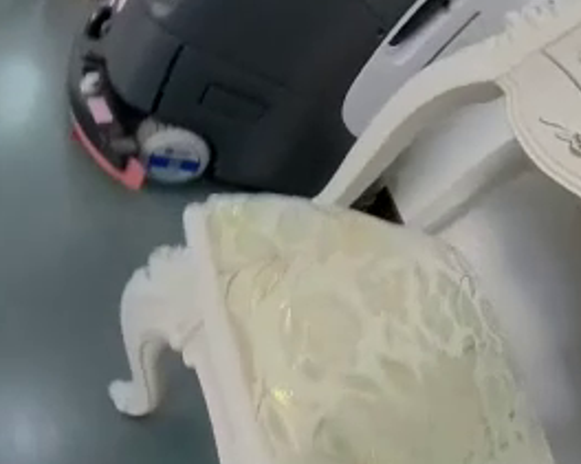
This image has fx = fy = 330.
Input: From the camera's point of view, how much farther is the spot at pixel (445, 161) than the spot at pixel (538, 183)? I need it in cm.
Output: 21.4
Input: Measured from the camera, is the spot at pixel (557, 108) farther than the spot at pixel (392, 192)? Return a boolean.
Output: false
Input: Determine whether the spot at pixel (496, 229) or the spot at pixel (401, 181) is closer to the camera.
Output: spot at pixel (496, 229)
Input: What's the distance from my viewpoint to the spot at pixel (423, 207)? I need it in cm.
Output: 92.1
